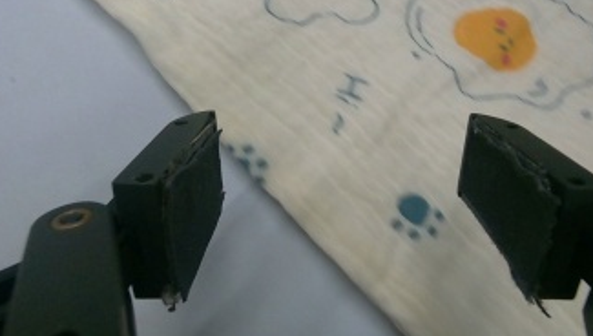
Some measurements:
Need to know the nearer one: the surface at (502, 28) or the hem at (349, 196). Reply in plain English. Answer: The hem at (349, 196), it seems.
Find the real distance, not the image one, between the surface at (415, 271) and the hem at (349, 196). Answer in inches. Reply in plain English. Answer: Roughly 1.2 inches in a straight line.
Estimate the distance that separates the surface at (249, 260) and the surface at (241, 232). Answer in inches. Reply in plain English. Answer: Roughly 0.3 inches in a straight line.
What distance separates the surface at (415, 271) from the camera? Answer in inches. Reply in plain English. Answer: 4.8 inches, roughly.
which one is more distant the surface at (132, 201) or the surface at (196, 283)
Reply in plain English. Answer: The surface at (196, 283) is further away.
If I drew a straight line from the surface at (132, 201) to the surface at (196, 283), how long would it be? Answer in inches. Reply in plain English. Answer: Around 2.1 inches, point to point.
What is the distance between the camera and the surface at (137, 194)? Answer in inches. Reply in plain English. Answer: The camera is 2.8 inches from the surface at (137, 194).
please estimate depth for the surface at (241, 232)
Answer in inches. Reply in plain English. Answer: It's about 4.9 inches away.
